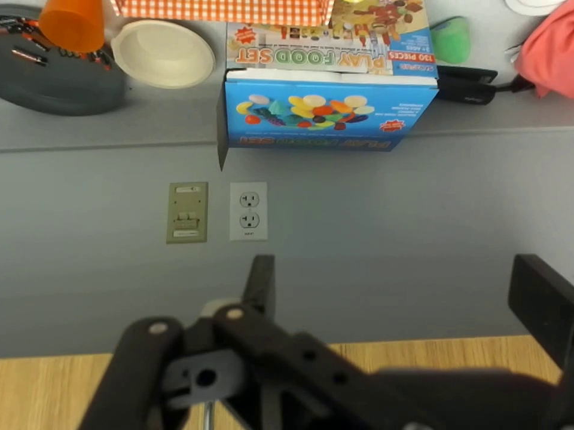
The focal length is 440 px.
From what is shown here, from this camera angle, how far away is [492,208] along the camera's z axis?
0.788 meters

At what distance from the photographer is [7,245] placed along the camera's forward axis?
78.4 centimetres

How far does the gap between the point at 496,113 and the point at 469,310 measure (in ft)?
1.297

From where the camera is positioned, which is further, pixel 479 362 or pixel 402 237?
pixel 402 237

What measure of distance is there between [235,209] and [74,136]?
34.8 centimetres

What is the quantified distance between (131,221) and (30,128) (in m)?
0.289

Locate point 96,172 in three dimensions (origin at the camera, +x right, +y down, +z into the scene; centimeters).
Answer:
(-35.3, -8.0, 83.1)

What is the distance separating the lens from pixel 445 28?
68.3 cm

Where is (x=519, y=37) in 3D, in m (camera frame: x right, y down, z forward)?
(0.391, -0.300, 0.724)

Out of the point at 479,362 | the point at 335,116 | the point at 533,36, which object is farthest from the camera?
the point at 533,36

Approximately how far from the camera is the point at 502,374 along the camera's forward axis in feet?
0.309

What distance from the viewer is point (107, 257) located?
0.772m

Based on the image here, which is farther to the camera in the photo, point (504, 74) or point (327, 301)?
point (504, 74)

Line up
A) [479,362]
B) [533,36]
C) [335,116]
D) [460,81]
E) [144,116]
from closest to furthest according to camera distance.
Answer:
[479,362]
[335,116]
[533,36]
[460,81]
[144,116]

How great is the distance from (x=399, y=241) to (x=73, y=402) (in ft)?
1.862

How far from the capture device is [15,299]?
0.750 meters

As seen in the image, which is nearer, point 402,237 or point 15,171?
point 402,237

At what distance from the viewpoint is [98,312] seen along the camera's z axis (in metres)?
0.739

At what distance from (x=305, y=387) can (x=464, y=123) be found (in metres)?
0.855

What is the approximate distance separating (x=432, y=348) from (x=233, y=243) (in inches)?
18.97

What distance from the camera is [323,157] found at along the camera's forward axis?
832 mm

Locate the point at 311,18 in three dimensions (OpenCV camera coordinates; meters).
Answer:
(0.031, -0.251, 0.559)

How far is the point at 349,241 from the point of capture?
773 millimetres
